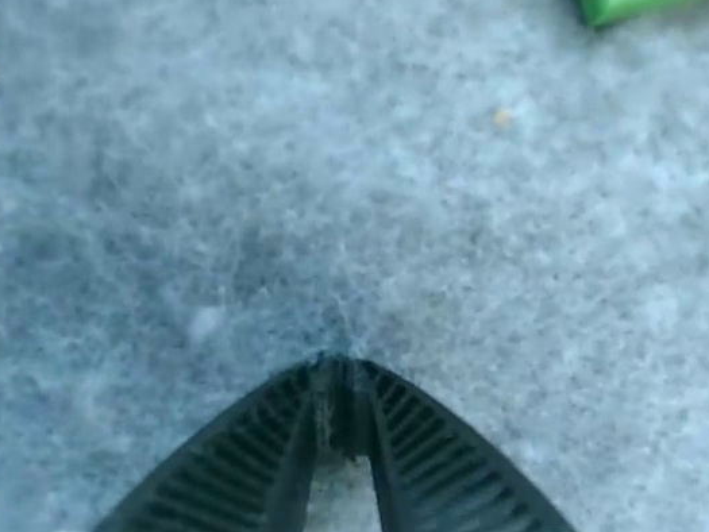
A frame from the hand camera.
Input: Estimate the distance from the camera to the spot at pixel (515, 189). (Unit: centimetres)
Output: 12.6
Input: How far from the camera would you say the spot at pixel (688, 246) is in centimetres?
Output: 12.7
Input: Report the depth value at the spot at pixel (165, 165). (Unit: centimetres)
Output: 12.4
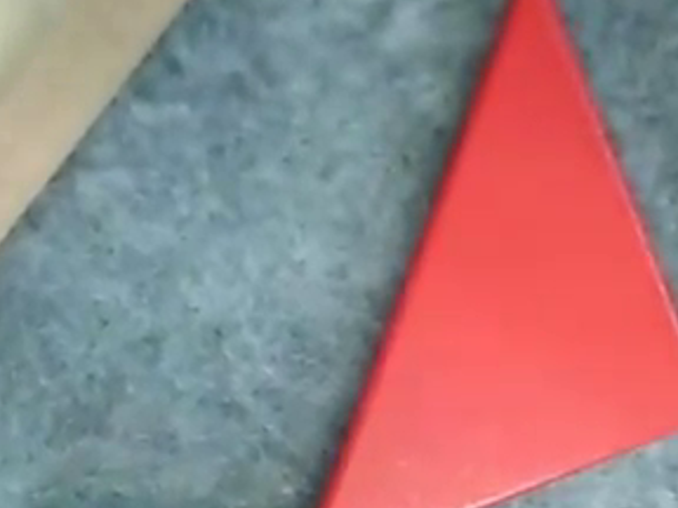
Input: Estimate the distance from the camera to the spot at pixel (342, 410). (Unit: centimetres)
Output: 16.3
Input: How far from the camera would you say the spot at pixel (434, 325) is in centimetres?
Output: 15.0
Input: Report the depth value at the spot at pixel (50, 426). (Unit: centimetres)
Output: 16.6
